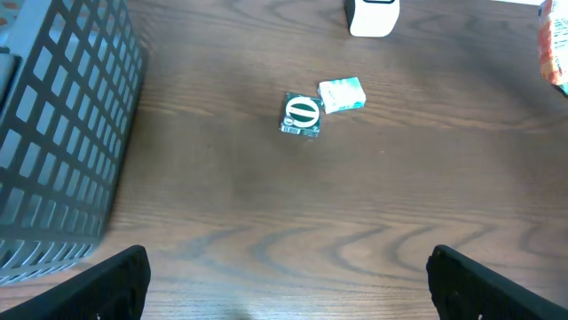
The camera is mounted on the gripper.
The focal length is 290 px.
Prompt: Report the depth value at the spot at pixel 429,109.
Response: 21.4 inches

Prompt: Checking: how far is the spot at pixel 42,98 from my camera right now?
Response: 8.9 inches

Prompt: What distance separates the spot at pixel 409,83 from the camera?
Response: 22.0 inches

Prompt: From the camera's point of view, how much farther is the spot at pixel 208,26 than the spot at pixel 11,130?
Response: 13.4 inches

